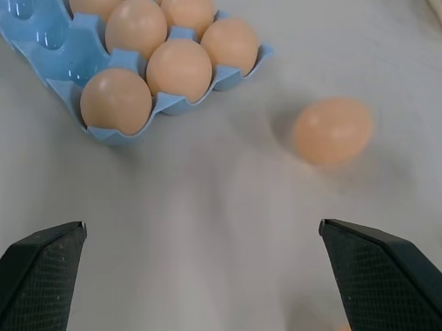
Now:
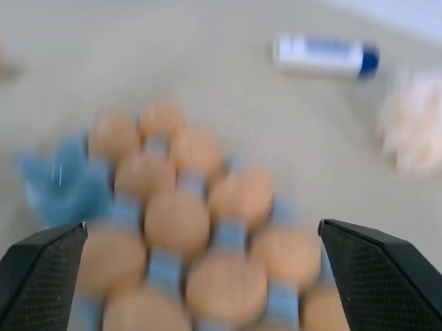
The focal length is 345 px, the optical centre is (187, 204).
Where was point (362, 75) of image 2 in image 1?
out of view
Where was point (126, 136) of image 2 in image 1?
out of view
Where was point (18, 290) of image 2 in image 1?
on the gripper
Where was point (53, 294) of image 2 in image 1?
on the gripper
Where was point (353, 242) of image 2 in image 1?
on the gripper
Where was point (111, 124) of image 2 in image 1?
out of view
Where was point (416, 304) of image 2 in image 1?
on the gripper
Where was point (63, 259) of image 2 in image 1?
on the gripper
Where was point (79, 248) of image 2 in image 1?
on the gripper
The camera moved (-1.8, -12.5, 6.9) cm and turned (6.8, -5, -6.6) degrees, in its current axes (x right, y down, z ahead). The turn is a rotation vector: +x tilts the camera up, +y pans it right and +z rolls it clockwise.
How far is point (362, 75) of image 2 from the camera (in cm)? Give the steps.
Same point in image 1: out of view, so can't triangulate
Depth by eye ≈ 41.9 cm
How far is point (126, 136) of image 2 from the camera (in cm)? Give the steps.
Same point in image 1: out of view, so can't triangulate
Depth by eye ≈ 26.0 cm
